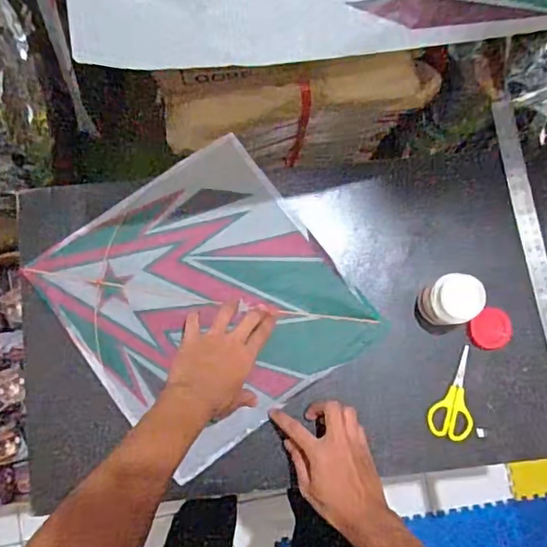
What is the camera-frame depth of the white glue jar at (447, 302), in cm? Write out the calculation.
Edges: (417, 299), (486, 299)
Physical size parallel to the image plane ≈ 8.3 cm
Size in the image = 486 - 417 = 69 px
Focal length ≈ 550 px
Depth = focal length * physical size / size in the image = 550 * 8.3 / 69 = 66.2 cm
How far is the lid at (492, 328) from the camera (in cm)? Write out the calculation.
Edges: (467, 328), (512, 328)
Physical size parallel to the image plane ≈ 5.7 cm
Size in the image = 512 - 467 = 45 px
Depth = focal length * physical size / size in the image = 550 * 5.7 / 45 = 69.7 cm
